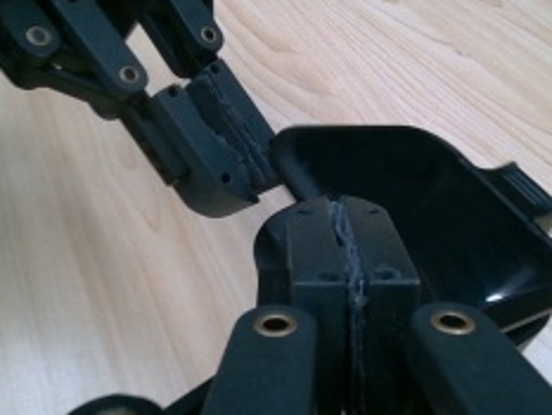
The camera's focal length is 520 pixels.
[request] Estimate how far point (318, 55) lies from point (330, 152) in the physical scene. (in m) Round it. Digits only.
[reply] 0.22
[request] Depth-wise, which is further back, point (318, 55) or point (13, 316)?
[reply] point (318, 55)
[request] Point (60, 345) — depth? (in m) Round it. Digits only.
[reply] 0.24
